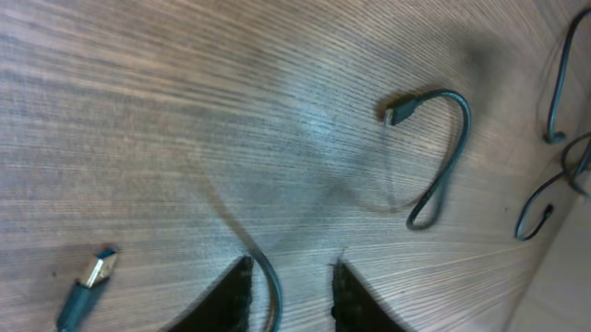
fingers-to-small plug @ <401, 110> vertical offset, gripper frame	Up by 0.018 meters
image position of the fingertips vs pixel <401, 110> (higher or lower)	Lower
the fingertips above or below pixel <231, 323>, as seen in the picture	Above
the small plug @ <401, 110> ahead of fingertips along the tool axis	0.127 meters
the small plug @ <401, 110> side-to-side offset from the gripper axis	Right by 0.071 meters
